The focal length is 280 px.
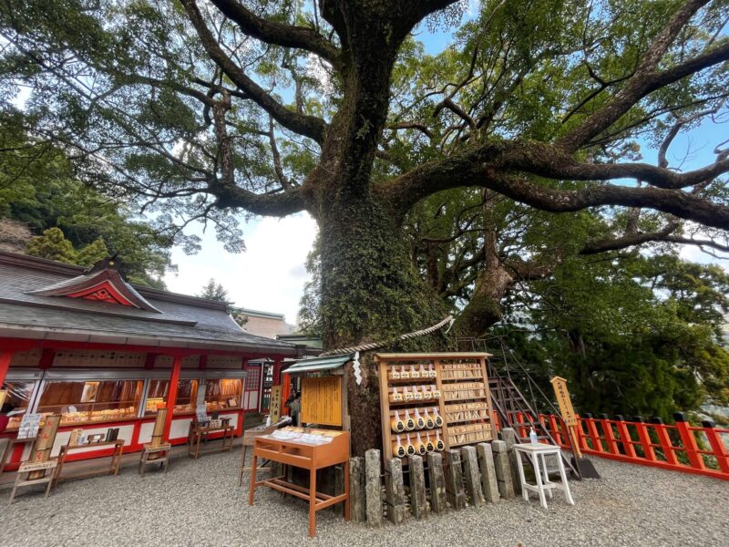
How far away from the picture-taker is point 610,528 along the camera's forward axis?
293cm

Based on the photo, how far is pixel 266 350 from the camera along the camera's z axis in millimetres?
7652

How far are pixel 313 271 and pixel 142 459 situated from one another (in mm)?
5309

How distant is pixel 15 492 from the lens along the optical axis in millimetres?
3887

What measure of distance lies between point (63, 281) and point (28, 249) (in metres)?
11.7

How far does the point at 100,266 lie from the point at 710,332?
628 inches

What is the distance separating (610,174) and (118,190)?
934 cm

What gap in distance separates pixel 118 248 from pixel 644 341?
1455 centimetres

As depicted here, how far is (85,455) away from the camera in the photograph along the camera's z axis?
19.4 feet

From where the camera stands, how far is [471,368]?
14.0 feet

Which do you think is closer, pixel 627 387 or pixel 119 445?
pixel 119 445

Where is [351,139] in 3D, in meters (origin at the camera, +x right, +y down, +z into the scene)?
(-0.18, -1.87, 3.93)

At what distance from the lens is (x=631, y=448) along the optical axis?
18.7ft

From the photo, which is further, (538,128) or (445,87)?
(445,87)

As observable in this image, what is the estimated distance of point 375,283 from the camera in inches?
176

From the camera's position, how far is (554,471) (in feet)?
13.2

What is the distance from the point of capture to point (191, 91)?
6367 millimetres

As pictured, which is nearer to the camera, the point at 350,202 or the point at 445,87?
the point at 350,202

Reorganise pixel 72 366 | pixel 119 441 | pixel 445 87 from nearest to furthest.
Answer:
pixel 119 441 < pixel 72 366 < pixel 445 87

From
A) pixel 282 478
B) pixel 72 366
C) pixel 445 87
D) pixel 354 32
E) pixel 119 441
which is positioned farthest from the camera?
pixel 445 87

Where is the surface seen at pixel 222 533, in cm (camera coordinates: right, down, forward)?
(-145, 266, 288)

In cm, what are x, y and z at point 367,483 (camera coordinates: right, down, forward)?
(3, 225, 303)

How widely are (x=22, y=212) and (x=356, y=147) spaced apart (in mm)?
23959
